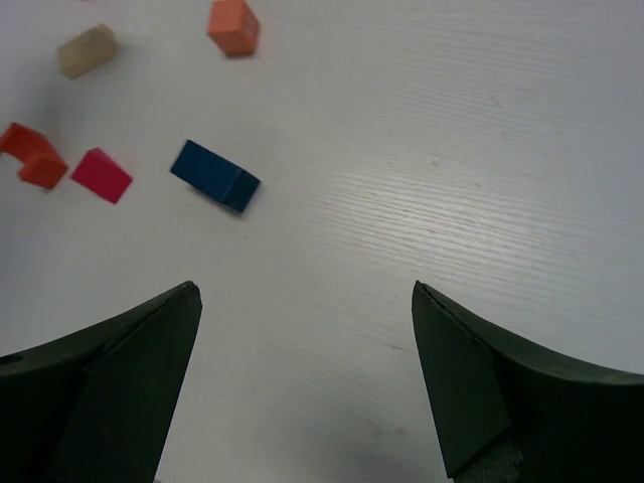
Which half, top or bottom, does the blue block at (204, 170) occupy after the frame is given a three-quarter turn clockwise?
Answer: bottom
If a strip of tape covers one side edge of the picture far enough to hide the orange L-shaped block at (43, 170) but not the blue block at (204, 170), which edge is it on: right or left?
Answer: left
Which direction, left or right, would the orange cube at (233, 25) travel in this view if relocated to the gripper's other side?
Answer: right
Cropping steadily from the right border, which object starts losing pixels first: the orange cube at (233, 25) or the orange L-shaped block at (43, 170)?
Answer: the orange cube
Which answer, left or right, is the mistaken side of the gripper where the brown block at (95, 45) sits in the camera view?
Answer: right
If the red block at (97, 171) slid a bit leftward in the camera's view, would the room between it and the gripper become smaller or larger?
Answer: larger
